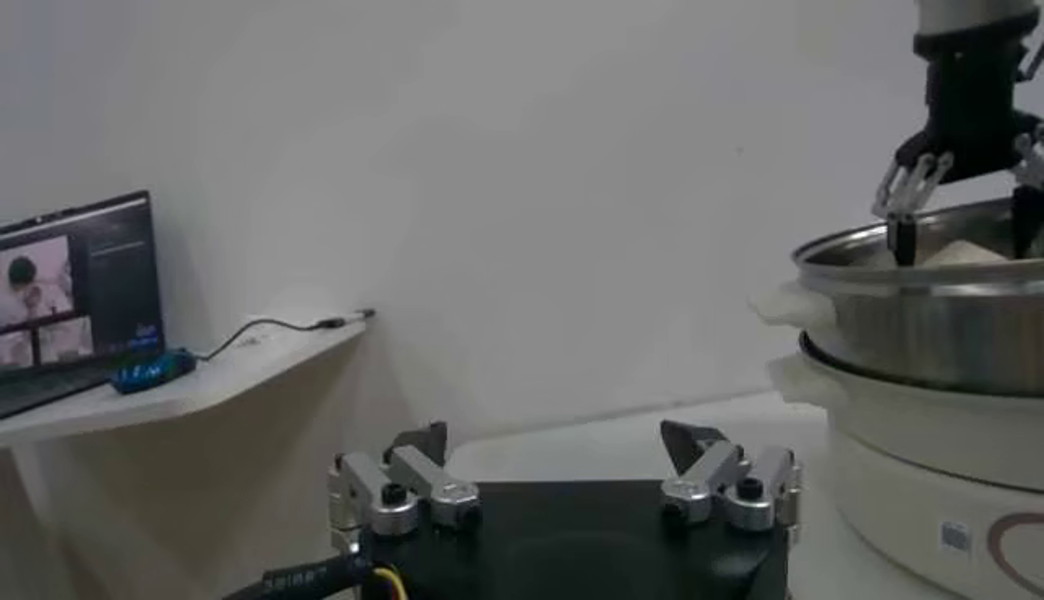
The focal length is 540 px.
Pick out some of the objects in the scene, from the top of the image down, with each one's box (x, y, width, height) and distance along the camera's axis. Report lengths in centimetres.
- black laptop: [0, 191, 165, 226], 80.4 cm
- white electric steamer pot: [752, 201, 292, 399], 30.7 cm
- blue computer mouse: [109, 349, 88, 46], 54.1 cm

